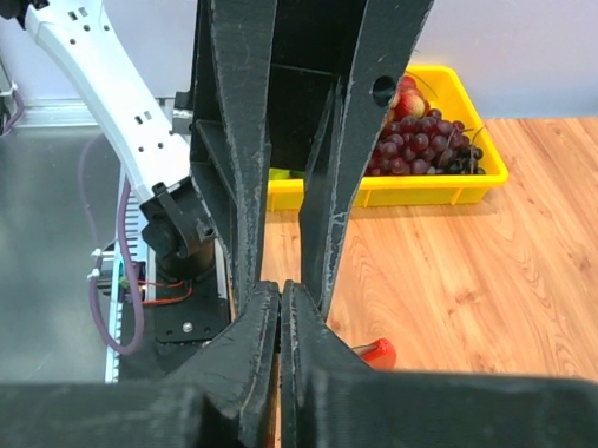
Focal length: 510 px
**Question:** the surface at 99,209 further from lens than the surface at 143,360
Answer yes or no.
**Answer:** Yes.

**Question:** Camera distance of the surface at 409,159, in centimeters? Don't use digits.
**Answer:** Sixty-five centimetres.

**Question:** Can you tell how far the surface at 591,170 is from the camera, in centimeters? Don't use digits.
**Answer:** Seventy-nine centimetres.

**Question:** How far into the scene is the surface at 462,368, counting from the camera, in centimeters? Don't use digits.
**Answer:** Fifty-six centimetres.

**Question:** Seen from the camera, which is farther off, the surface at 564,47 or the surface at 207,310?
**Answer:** The surface at 564,47.

